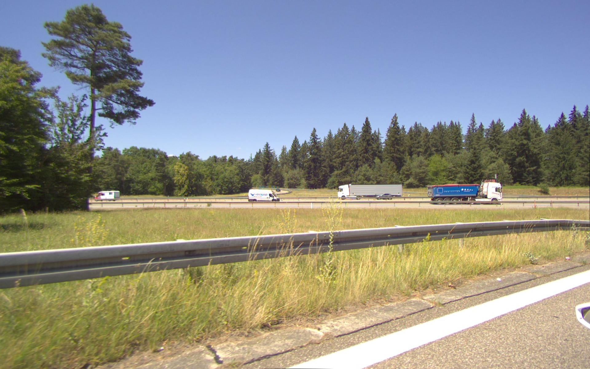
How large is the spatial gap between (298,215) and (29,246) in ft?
40.6

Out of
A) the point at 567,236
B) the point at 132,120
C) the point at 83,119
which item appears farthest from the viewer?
the point at 132,120

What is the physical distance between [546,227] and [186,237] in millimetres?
9793

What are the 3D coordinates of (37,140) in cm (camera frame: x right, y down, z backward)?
(-1444, -247, -1681)

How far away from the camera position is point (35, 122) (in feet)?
57.0

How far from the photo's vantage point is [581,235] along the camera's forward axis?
26.8 feet

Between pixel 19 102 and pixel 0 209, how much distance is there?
577 centimetres

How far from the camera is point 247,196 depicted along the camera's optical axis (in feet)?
205

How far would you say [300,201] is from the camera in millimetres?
59958

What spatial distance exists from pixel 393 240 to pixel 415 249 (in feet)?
2.76

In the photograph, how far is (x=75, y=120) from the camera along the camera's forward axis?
26132mm

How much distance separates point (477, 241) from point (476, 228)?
0.45m

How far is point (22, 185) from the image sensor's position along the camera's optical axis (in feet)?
54.3

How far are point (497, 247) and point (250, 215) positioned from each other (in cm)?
1025

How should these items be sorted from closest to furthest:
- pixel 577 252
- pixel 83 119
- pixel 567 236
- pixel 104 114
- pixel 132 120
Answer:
pixel 577 252 → pixel 567 236 → pixel 83 119 → pixel 104 114 → pixel 132 120

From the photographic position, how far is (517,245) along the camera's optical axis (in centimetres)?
669

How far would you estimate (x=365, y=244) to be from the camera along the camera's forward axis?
492cm

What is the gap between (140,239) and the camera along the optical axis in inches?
308

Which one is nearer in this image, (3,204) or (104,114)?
(3,204)

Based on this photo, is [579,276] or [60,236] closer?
[579,276]

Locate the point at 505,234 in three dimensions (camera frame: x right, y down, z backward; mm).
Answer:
(4956, 1094, -7210)

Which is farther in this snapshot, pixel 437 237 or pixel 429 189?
pixel 429 189

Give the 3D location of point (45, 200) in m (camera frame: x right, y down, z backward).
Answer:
(-15.83, 0.83, -19.00)
